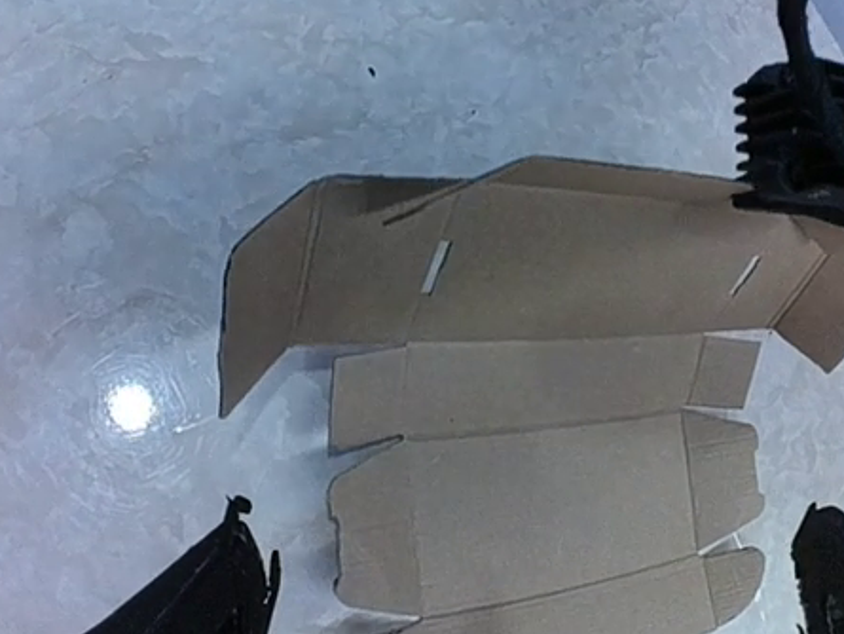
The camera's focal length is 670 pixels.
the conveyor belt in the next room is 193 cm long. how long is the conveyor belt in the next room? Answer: 193 cm
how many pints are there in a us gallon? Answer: there are 8 us pints in a us gallon.
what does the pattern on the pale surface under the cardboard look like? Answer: it has a mottled, marble-like pattern in whites and greys.
Along the approach axis only, how far from the fingertips to the blank at pixel (539, 471)? I need it in centimeters. Round it. Use a full sentence. Answer: Only counting the approach direction, the blank at pixel (539, 471) is forward of the fingertip plane by 18 centimeters.
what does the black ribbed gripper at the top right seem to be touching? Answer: it seems to be touching the upper right edge of the brown cardboard.
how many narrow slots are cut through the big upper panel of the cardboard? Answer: two slots
